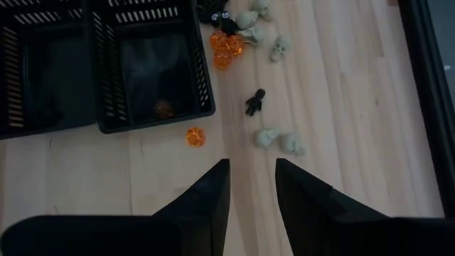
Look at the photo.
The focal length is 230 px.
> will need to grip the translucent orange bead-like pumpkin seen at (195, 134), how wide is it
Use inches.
I'd put it at 0.8 in.
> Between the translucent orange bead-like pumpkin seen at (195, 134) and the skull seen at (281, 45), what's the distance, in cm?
Around 15.5 cm.
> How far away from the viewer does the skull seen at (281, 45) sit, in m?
The skull seen at (281, 45) sits about 0.292 m away.
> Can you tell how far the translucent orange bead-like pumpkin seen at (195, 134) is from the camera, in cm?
Roughly 27.0 cm from the viewpoint.
